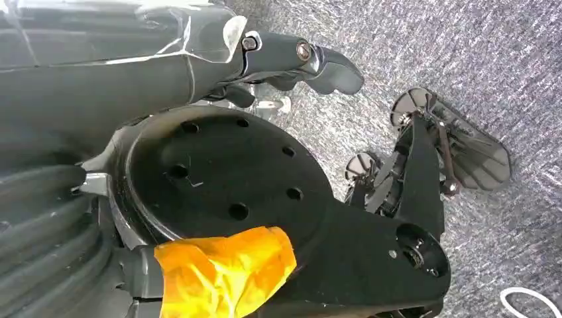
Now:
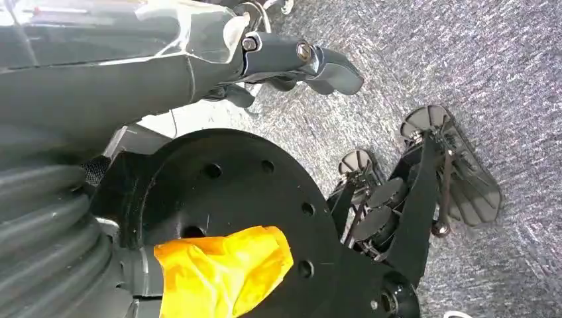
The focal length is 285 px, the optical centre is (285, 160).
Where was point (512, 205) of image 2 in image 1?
[521, 157]
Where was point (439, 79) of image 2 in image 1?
[410, 64]
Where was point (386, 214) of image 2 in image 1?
[389, 184]
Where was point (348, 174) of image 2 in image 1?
[355, 178]
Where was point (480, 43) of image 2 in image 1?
[434, 22]
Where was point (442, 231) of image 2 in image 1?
[452, 188]
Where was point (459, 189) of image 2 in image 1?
[466, 159]
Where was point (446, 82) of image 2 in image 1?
[417, 65]
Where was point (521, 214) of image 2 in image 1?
[534, 163]
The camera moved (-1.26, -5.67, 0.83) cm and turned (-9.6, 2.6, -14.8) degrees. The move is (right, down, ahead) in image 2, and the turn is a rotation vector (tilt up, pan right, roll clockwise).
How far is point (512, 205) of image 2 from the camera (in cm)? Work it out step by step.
Match in image 1: (521, 157)
Lens distortion: small
Corrected for the turn = (521, 157) rotated by (9.6, -2.6, 14.8) degrees = (499, 167)
Shift in y = 167 − 205 = -38 px
Pixels from centre = 167 − 160 = 7 px
Depth = (focal length × move down − pixels from centre × move ahead) / shift = (285 × (-5.67) − 7 × 0.83) / (-38) = (-1615.95 − 5.81) / (-38) = -1621.76 / (-38) = 42.7 cm
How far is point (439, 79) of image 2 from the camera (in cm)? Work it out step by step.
Match in image 1: (410, 64)
Lens distortion: small
Corrected for the turn = (410, 64) rotated by (9.6, -2.6, 14.8) degrees = (430, 47)
Shift in y = 47 − 79 = -32 px
Pixels from centre = 47 − 160 = -113 px
Depth = (focal length × move down − pixels from centre × move ahead) / shift = (285 × (-5.67) − (-113) × 0.83) / (-32) = (-1615.95 − (-93.79)) / (-32) = -1522.16 / (-32) = 47.6 cm
